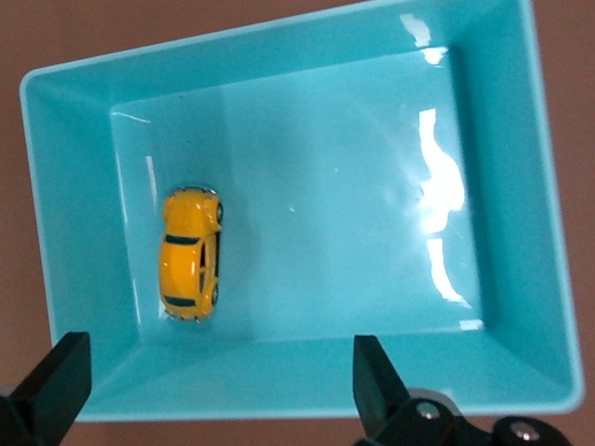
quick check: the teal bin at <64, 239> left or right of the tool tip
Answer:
left
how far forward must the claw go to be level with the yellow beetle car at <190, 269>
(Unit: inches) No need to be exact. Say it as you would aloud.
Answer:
seven inches
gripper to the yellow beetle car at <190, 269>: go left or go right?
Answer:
left
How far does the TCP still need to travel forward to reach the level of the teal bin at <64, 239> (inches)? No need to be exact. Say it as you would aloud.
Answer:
six inches
